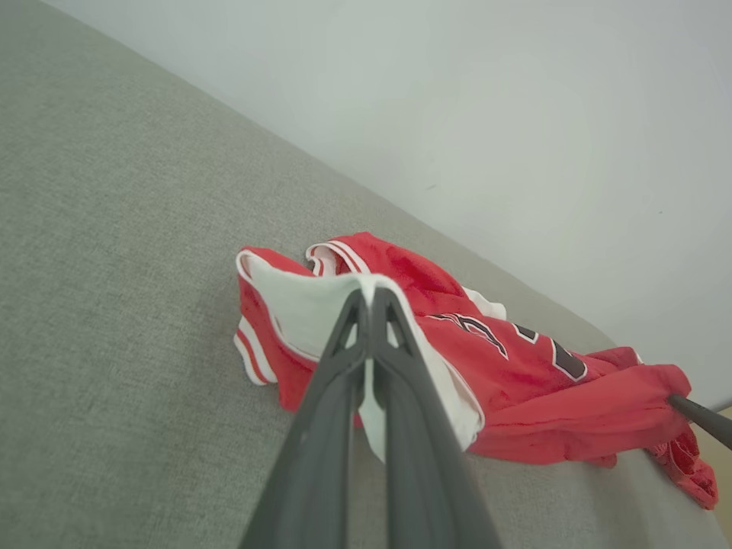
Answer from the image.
1. Give me the depth of point (274, 69). (in centimeters) Tell me briefly.
Maybe 51.8 cm.
2. Measure how far point (406, 335) and point (216, 45) are from each other. (in centimeters) Tell me briefly.
About 56.4 cm.
3. Of point (594, 518) and point (216, 45), which is a longer way from the camera? Tell me briefly.
Point (216, 45) is further.
4. How far from the camera would you say point (654, 206) is? (in centimeters) Tell me briefly.
67.2 cm from the camera.
5. In this picture, how far from the camera is point (99, 265)? (in centimeters) Tell me briefly.
19.5 cm.
6. Could you check which is nearer to the camera, point (118, 337) or point (406, 335)? Tell me briefly.
Point (406, 335) is nearer the lens.
